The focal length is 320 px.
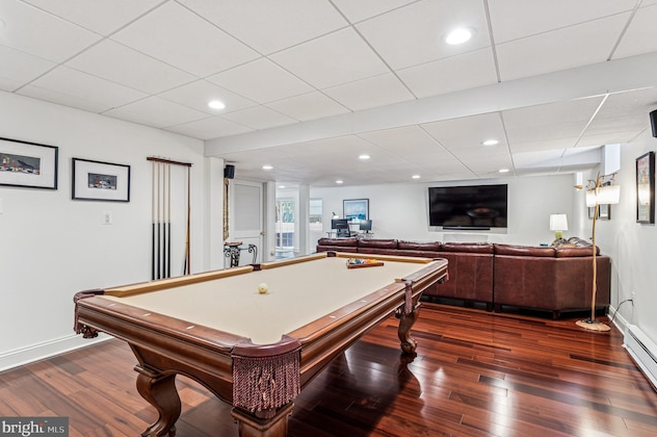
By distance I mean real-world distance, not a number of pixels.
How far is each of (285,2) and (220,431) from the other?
90.9 inches

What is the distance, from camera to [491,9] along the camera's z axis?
1567mm

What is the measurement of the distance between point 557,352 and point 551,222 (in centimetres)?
384

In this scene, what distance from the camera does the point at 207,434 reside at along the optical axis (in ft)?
5.83

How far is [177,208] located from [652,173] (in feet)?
15.7

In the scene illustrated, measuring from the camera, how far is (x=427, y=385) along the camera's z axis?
2287 mm

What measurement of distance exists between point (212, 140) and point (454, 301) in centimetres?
416

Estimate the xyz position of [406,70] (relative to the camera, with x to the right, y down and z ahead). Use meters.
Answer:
(0.55, -1.04, 2.22)

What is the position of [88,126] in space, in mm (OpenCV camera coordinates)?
(-2359, -906, 3116)

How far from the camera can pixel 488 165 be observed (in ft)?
18.0

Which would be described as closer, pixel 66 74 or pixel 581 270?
pixel 66 74

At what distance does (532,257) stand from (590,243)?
1.48 m

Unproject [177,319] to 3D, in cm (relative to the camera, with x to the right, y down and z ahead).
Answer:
(-60, 40, 126)

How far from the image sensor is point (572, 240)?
516 cm

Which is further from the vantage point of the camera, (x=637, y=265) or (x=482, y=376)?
(x=637, y=265)

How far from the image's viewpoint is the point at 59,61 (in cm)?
211

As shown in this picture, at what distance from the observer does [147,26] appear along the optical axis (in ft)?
5.62

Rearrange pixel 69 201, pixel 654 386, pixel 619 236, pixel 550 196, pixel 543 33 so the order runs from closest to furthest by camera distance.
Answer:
1. pixel 543 33
2. pixel 654 386
3. pixel 69 201
4. pixel 619 236
5. pixel 550 196

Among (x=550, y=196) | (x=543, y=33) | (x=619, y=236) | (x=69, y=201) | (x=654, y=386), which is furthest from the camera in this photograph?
(x=550, y=196)

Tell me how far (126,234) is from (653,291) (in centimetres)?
500

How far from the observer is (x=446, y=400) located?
2099 millimetres

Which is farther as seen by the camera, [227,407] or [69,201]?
[69,201]

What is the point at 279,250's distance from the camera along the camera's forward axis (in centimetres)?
1040
